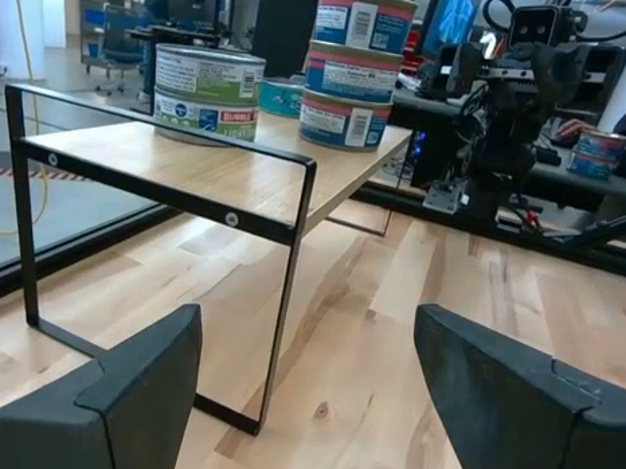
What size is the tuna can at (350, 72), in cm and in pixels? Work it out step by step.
Actual span ≈ 7.5 cm
Edge pixels: (308, 65), (395, 81)
Apparent span = sqrt((395 - 308)^2 + (81 - 65)^2) = 88 px
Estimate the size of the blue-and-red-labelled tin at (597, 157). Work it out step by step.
Actual span ≈ 8.7 cm
Edge pixels: (593, 176), (603, 133)
Apparent span = sqrt((603 - 593)^2 + (176 - 133)^2) = 44 px
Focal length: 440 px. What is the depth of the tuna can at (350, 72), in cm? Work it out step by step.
Distance = focal length * actual span / apparent span = 440 * 7.5 / 88 = 37.5 cm
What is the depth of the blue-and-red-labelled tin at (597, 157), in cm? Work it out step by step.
Distance = focal length * actual span / apparent span = 440 * 8.7 / 44 = 87.0 cm
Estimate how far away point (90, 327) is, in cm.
34.8
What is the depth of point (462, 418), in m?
0.085
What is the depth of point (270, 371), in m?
0.266
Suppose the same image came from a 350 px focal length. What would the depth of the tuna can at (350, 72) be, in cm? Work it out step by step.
Distance = focal length * actual span / apparent span = 350 * 7.5 / 88 = 29.8 cm
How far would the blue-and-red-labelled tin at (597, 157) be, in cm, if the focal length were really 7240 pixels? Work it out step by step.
Distance = focal length * actual span / apparent span = 7240 * 8.7 / 44 = 1431.5 cm
